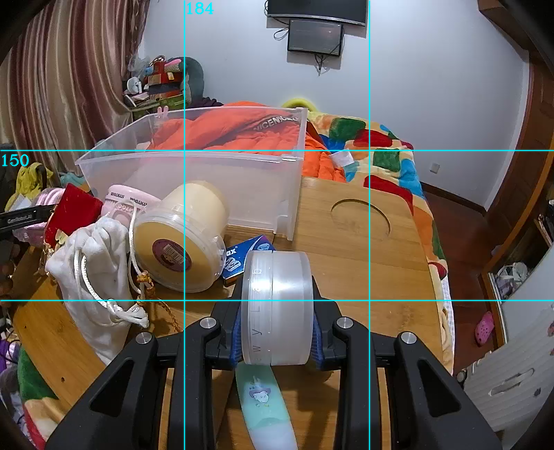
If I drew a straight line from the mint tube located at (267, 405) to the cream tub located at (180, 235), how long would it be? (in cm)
10.6 cm.

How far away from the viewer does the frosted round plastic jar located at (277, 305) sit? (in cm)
8.2 cm.

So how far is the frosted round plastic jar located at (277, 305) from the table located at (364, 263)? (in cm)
12.3 cm.

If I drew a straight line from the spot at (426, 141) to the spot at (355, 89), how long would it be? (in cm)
76.3 cm.

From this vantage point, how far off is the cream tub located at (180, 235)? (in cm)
11.1 cm.

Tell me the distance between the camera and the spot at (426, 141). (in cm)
137.3 cm.

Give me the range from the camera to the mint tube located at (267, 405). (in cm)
8.7 cm.

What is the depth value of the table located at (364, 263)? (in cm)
17.7 cm.

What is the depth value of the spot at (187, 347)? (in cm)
6.2 cm.

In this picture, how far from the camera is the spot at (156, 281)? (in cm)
14.9 cm.

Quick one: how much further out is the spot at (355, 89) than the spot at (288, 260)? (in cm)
121.0 cm.

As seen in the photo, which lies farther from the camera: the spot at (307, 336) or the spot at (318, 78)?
The spot at (318, 78).

